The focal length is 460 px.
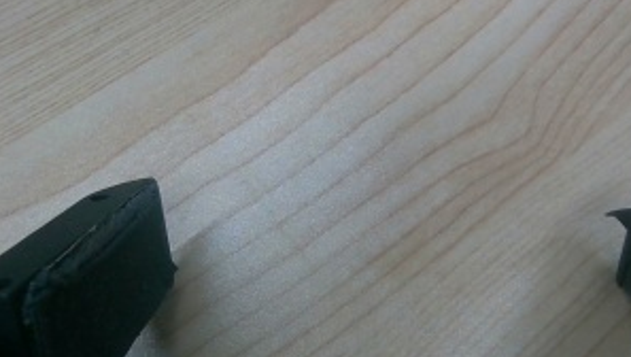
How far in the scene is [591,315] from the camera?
87 mm

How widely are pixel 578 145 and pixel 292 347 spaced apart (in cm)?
7.9

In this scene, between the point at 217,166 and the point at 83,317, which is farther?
the point at 217,166

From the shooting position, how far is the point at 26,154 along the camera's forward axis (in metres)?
0.116

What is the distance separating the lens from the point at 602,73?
0.111m

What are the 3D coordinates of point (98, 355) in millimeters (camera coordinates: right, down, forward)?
(-31, 25, 67)

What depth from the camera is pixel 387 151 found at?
0.107 metres

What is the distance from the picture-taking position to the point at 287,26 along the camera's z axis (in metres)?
0.125

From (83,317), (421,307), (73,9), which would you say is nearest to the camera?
(83,317)

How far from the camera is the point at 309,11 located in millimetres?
127

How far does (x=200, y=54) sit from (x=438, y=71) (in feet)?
0.200

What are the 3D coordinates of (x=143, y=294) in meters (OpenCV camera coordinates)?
(-0.028, 0.019, 0.078)

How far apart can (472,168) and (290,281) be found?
0.158 ft

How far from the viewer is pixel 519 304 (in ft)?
0.292

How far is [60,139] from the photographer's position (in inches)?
4.59

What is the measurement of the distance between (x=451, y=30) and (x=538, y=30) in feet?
0.075

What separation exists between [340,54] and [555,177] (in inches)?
2.38

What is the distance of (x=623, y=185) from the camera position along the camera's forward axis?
0.321ft

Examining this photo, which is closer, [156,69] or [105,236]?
[105,236]

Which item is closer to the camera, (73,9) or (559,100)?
(559,100)

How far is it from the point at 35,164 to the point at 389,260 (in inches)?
3.35

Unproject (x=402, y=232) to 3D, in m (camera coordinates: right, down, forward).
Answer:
(0.019, 0.012, 0.098)

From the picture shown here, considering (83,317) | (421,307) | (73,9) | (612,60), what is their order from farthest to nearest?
(73,9)
(612,60)
(421,307)
(83,317)
